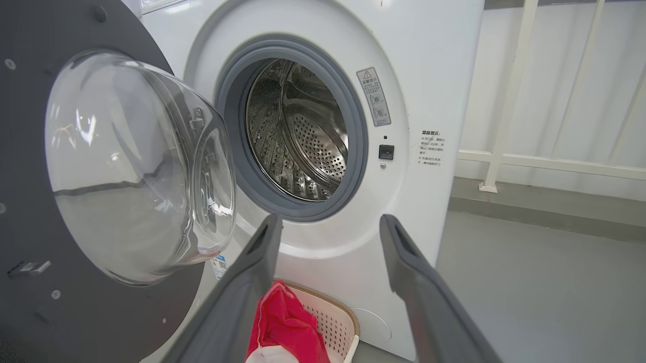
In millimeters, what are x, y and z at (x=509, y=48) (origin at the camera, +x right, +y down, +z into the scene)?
(733, -602, 929)

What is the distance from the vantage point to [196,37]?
1.436 feet

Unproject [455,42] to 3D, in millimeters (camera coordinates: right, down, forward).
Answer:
(151, -180, 271)

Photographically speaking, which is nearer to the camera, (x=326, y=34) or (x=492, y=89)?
(x=326, y=34)

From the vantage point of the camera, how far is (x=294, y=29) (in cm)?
36.4

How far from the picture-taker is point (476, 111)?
1.065 meters

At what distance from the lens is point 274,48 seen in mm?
390

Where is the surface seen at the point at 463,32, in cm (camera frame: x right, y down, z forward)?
(15.6, -18.7, 26.4)

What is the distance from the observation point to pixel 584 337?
1.838 feet

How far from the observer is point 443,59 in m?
0.282

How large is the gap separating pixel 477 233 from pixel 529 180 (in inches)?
17.78

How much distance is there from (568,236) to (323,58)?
1.146 meters

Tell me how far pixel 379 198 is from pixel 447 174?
4.48 inches

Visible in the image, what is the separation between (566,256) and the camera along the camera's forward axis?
82.1 cm

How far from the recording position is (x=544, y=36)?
2.878 feet

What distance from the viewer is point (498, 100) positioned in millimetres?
1012

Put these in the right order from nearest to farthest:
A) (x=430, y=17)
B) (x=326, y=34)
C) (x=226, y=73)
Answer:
(x=430, y=17), (x=326, y=34), (x=226, y=73)

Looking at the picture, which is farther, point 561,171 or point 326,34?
point 561,171

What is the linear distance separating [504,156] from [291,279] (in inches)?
41.32

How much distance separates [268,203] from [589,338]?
830 mm

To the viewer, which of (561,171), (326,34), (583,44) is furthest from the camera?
(561,171)

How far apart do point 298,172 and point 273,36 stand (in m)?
0.467
